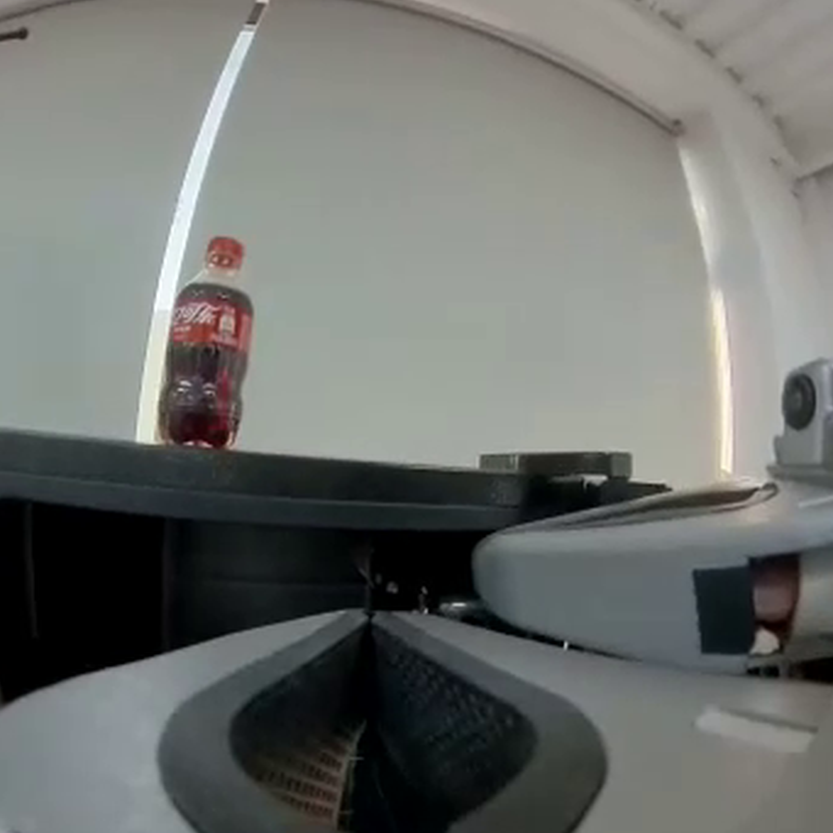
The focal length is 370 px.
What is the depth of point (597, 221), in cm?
93.5
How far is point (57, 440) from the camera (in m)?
0.150
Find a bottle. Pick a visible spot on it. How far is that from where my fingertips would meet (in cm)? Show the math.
Where the fingertips would meet: at (393, 603), depth ≈ 11.0 cm
Bottle: at (206, 345), depth ≈ 23.7 cm
Forward = object depth - fingertip depth = 23.7 - 11.0 = 12.7 cm
Right of the fingertips ≈ -11.9 cm
Down from the fingertips ≈ -11.4 cm
Total distance = √(forward² + right² + down²) = √(12.7² + (-11.9)² + (-11.4)²) = 20.8 cm
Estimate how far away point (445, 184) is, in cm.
82.9
